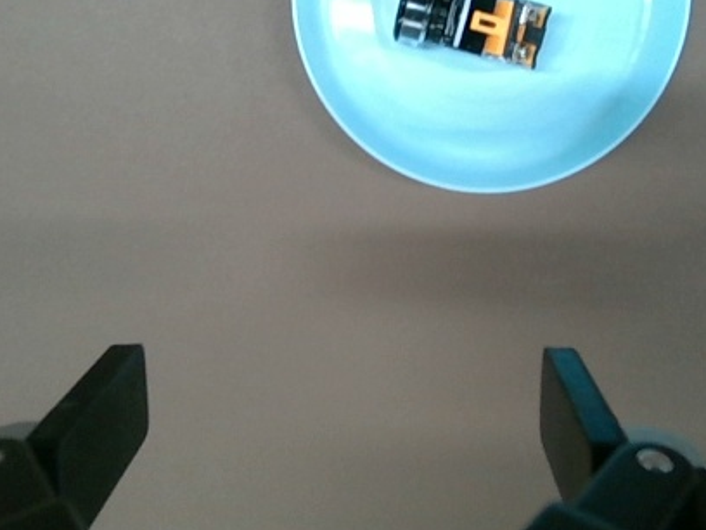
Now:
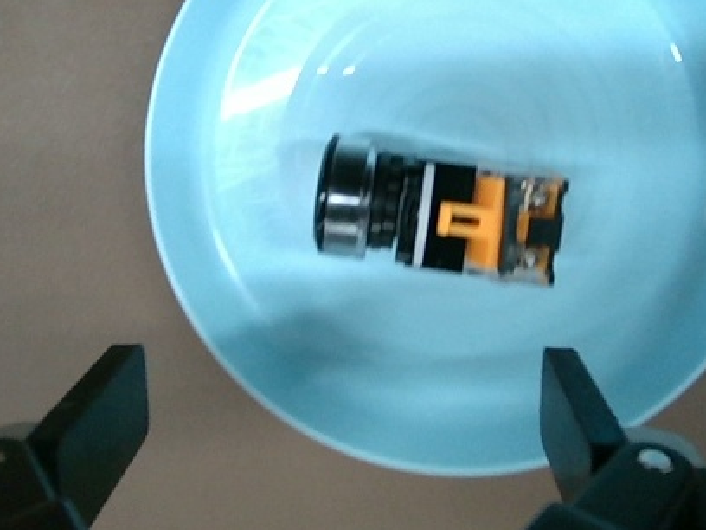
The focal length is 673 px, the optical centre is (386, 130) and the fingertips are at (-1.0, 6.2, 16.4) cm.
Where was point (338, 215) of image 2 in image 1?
[411, 16]
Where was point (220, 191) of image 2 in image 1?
[333, 3]
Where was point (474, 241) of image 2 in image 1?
[491, 36]
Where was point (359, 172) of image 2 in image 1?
out of view
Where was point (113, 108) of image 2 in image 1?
out of view
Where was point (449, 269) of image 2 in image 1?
[474, 52]
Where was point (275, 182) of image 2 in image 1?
[368, 1]
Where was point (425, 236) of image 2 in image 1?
[462, 29]
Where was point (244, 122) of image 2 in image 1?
out of view
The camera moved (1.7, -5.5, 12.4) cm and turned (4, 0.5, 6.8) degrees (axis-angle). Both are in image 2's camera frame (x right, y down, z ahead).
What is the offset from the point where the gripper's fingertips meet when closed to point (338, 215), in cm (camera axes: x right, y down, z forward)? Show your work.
Match in image 1: (411, 16)
Lens distortion: small
Corrected for the turn = (411, 16) rotated by (-4, -0.5, -6.8) degrees = (394, 62)
Shift in y = 62 - 215 = -153 px
Pixels from centre = 62 - 130 = -68 px
Depth = (focal length · move down - pixels from centre · move ahead) / shift = (673 · (-5.5) - (-68) · 12.4) / (-153) = (-3701.5 - (-843.2)) / (-153) = -2858.3 / (-153) = 18.7 cm
Right of the camera = (x - centre x) · depth / focal length = (338 - 386) · 18.7 / 673 = -1.3 cm
Down from the camera = (y - centre y) · depth / focal length = (215 - 130) · 18.7 / 673 = 2.4 cm
Offset = (right, down, depth) - fingertips = (-1.3, 2.4, 18.7) - (-1.0, 6.2, 16.4) = (-0.3, -3.8, 2.3) cm
Between the fingers? no
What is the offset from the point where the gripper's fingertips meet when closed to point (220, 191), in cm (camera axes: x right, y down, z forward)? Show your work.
Match in image 1: (333, 3)
Lens distortion: small
Corrected for the turn = (333, 3) rotated by (-4, -0.5, -6.8) degrees = (316, 58)
Shift in y = 58 - 191 = -133 px
Pixels from centre = 58 - 130 = -72 px
Depth = (focal length · move down - pixels from centre · move ahead) / shift = (673 · (-5.5) - (-72) · 12.4) / (-133) = (-3701.5 - (-892.8)) / (-133) = -2808.7 / (-133) = 21.1 cm
Right of the camera = (x - centre x) · depth / focal length = (220 - 386) · 21.1 / 673 = -5.2 cm
Down from the camera = (y - centre y) · depth / focal length = (191 - 130) · 21.1 / 673 = 1.9 cm
Offset = (right, down, depth) - fingertips = (-5.2, 1.9, 21.1) - (-1.0, 6.2, 16.4) = (-4.2, -4.3, 4.7) cm
Between the fingers? no
